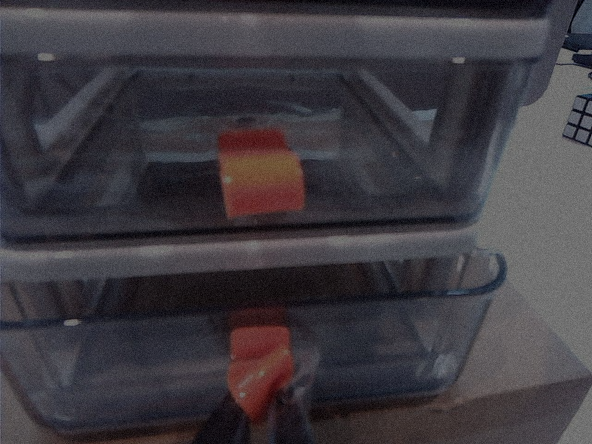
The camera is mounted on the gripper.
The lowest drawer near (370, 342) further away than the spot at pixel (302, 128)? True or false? True
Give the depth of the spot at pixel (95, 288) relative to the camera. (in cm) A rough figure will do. 12
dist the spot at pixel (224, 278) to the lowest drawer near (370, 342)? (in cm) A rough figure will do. 5
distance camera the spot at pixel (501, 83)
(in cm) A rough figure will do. 11
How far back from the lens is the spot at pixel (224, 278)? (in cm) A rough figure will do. 12
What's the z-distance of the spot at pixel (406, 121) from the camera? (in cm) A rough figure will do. 11
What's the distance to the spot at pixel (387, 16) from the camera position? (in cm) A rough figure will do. 9
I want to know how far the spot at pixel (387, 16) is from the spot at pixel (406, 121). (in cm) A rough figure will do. 3
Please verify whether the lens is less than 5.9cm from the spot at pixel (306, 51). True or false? False
